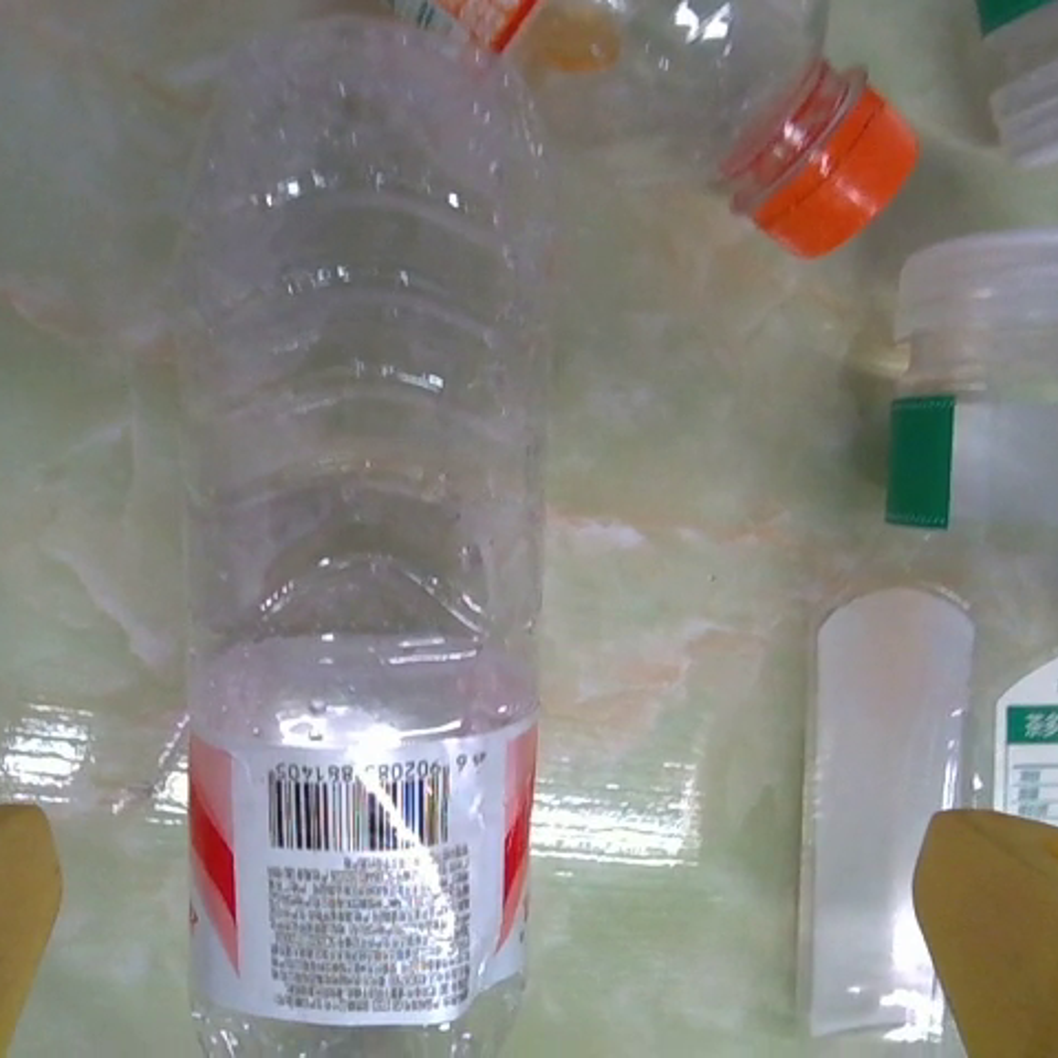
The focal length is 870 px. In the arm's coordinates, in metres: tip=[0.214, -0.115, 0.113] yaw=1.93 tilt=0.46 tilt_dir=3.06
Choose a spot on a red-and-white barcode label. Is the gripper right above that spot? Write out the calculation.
Red-and-white barcode label: pixel (360, 882)
Where the gripper would land: (424, 680)
Gap right in the image ≈ -0.011 m
Gap up in the image ≈ -0.030 m
Image right, in the arm's axes = (cos(yaw), sin(yaw)) = (cos(1.93), sin(1.93)) = (-0.352, 0.936)
Image up, in the arm's axes = (-sin(yaw), cos(yaw)) = (-0.936, -0.352)
Move = gap right * image right + gap up * image up = -0.011 * (-0.352, 0.936) + (-0.030) * (-0.936, -0.352) = (0.032, 0.000) m
Goal = tip + move = (0.214, -0.115) + (0.032, 0.000) = (0.246, -0.115) m
Length of the move = sqrt(0.032^2 + 0.000^2) = 0.032 m
Lined up (within 0.02 m)? 0.032 >= 0.02, so no
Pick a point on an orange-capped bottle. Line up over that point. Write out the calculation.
Orange-capped bottle: pixel (827, 155)
Where the gripper would land: (424, 680)
Gap right in the image ≈ 0.077 m
Gap up in the image ≈ 0.093 m
Image right, in the arm's axes = (cos(yaw), sin(yaw)) = (cos(1.93), sin(1.93)) = (-0.352, 0.936)
Image up, in the arm's axes = (-sin(yaw), cos(yaw)) = (-0.936, -0.352)
Move = gap right * image right + gap up * image up = 0.077 * (-0.352, 0.936) + 0.093 * (-0.936, -0.352) = (-0.114, 0.039) m
Goal = tip + move = (0.214, -0.115) + (-0.114, 0.039) = (0.100, -0.076) m
Length of the move = sqrt((-0.114)^2 + 0.039^2) = 0.120 m
Lined up before the move (within 0.02 m)? 0.120 >= 0.02, so no
